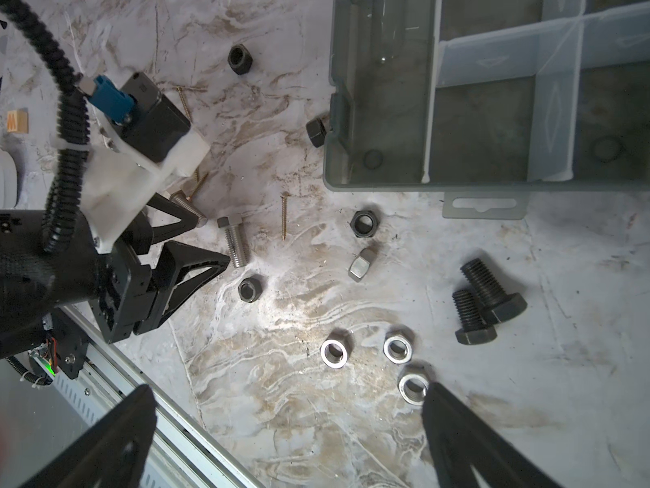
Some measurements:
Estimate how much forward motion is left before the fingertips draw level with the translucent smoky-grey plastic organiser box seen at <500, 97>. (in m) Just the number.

0.150

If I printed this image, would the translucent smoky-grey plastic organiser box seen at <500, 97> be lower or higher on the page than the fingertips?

higher

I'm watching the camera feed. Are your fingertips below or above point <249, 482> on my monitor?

above

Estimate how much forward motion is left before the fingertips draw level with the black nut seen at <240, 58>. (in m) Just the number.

0.258

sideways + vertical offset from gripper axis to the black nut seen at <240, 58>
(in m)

left 0.046, then up 0.118

